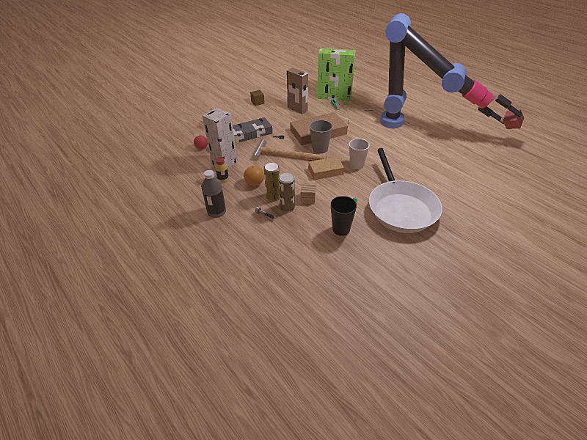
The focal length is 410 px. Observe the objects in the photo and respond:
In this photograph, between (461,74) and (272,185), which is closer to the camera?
(272,185)

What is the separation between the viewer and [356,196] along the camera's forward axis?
4.772ft

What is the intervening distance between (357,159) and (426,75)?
0.931 meters

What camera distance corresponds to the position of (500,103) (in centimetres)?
152.7

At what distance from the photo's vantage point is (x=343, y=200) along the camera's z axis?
129.5 cm

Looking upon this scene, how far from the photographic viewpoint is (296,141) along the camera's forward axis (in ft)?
5.611

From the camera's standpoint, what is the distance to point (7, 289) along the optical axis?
3.885 feet

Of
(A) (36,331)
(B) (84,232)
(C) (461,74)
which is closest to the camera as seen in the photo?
(A) (36,331)

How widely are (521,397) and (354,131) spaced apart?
1.170 metres

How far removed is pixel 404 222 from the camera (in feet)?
4.429

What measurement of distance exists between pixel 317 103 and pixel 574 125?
3.723 ft

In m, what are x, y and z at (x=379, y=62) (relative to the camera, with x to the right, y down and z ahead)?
(0.479, -0.874, 2.250)

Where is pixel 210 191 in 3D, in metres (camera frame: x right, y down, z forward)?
(-0.266, -0.093, 1.303)

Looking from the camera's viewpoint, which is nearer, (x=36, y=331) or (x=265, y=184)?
(x=36, y=331)

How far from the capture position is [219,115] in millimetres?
1452

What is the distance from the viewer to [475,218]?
1.365 m

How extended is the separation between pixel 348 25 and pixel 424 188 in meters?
1.720

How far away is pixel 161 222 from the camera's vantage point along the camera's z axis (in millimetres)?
1373

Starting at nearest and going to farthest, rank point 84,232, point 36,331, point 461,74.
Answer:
1. point 36,331
2. point 84,232
3. point 461,74

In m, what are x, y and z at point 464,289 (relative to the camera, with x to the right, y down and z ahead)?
(0.491, 0.199, 1.160)

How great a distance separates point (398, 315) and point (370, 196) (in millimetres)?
443

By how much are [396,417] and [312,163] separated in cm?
92.3
